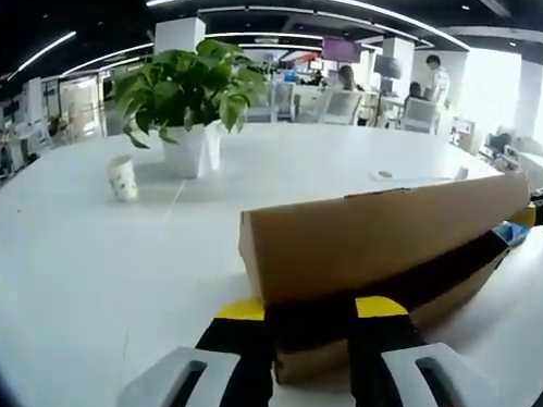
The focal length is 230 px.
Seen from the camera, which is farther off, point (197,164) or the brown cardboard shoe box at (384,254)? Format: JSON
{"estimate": "point (197,164)"}
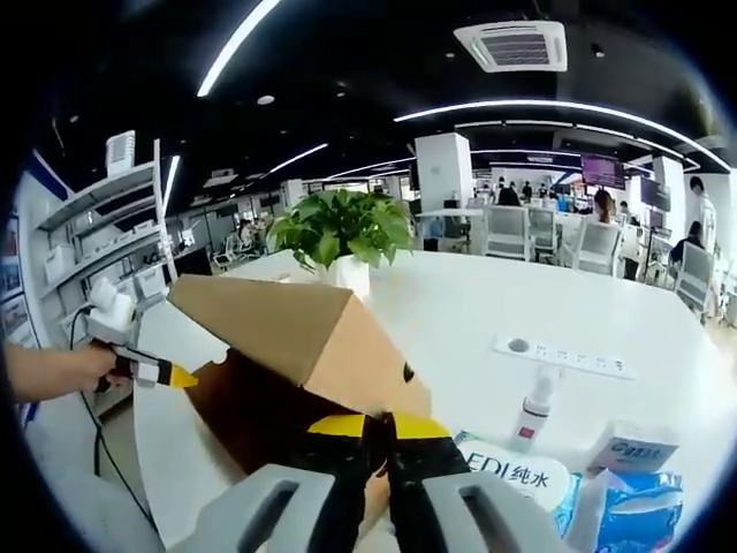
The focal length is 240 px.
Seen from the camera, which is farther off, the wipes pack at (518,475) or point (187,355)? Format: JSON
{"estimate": "point (187,355)"}
